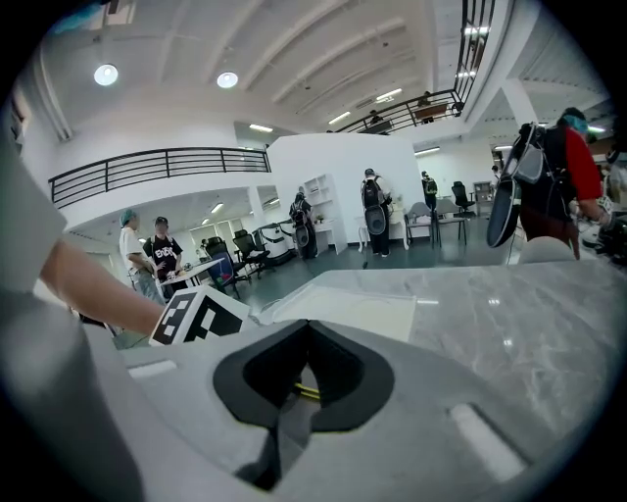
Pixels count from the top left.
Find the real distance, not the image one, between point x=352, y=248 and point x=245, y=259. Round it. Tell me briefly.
Approximately 2.5 meters.
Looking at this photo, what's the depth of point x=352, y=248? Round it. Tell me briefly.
Maybe 3.4 meters.
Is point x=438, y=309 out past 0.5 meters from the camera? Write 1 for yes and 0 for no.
0
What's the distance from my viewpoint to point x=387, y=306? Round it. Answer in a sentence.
It's roughly 0.2 meters from the lens.
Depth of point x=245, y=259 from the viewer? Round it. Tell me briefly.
Around 3.2 meters.
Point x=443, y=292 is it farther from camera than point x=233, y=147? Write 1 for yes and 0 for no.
0
